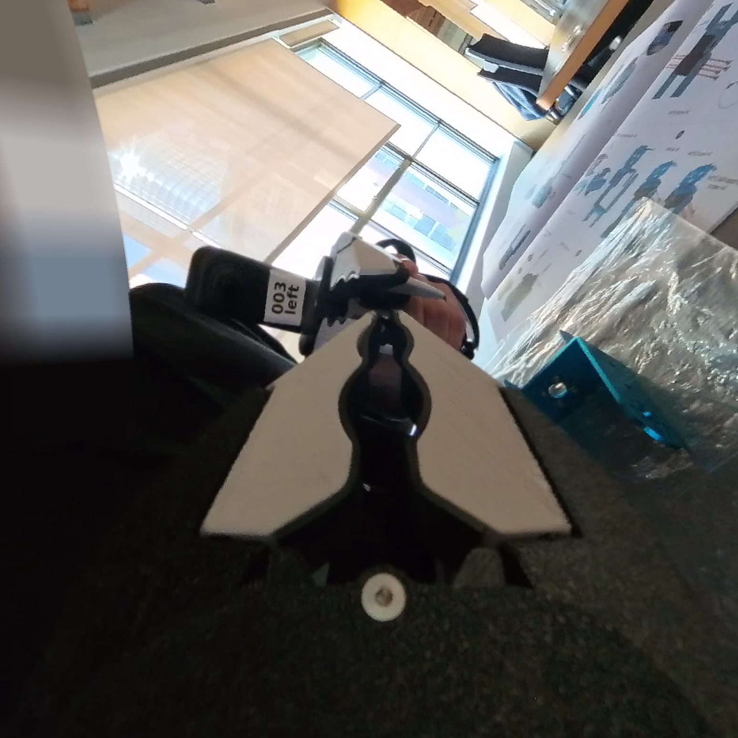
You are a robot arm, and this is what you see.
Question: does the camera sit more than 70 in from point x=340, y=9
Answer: yes

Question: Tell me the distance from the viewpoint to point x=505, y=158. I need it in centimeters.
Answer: 412.2 cm

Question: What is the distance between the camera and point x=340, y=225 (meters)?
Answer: 2.815 m

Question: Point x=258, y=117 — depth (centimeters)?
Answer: 265.6 cm

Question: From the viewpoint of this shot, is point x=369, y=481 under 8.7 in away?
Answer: no

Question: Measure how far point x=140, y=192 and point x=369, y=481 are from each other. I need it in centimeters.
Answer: 234.6 cm

